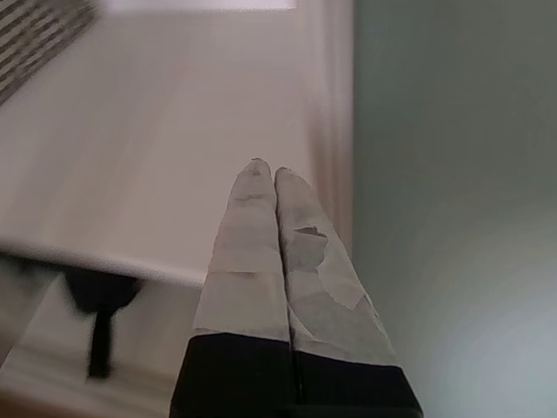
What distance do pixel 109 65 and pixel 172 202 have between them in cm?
31.3

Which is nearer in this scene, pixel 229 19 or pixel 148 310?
pixel 229 19

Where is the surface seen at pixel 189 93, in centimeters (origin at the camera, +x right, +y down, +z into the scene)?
(-12.6, -16.1, 64.0)

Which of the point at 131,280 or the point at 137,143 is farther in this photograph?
the point at 131,280

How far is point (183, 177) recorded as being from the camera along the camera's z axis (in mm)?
550

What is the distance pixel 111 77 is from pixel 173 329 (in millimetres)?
518

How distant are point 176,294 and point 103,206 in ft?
1.575

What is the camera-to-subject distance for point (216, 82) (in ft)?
2.127

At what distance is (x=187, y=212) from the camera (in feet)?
1.705

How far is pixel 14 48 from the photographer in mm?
643

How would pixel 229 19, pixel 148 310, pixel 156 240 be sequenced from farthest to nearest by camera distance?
pixel 148 310 > pixel 229 19 > pixel 156 240

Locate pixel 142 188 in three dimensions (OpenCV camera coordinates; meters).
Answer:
(-0.166, -0.025, 0.549)

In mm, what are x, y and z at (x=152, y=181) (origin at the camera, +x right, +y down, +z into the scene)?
(-155, -33, 553)

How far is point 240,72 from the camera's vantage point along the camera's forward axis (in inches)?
25.77

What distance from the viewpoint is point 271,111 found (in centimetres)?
60.2

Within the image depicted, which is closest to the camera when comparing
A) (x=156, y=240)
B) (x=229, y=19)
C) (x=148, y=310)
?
(x=156, y=240)

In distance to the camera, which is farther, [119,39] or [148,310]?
[148,310]

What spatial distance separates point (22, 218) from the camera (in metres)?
0.542

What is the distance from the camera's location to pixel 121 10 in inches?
30.16

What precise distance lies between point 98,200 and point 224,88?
0.231 metres

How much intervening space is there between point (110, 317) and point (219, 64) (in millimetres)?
588

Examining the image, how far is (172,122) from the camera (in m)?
0.610

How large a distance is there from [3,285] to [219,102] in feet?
2.000
